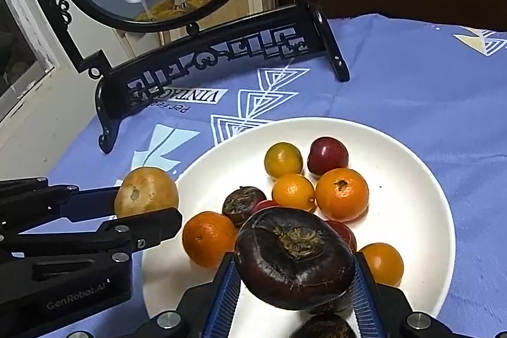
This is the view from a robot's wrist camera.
In the photo, is the white plate located at (417,190) further right or further left than the dark brown fruit located at (295,257)? right
Is the measured width of the dark brown fruit located at (295,257) below 4 inches? Yes or no? Yes.
is the white plate located at (417,190) closer to the camera than the dark brown fruit located at (295,257) or farther? one word please farther
To place the white plate located at (417,190) at the dark brown fruit located at (295,257), would a person move it down or up in the picture? down
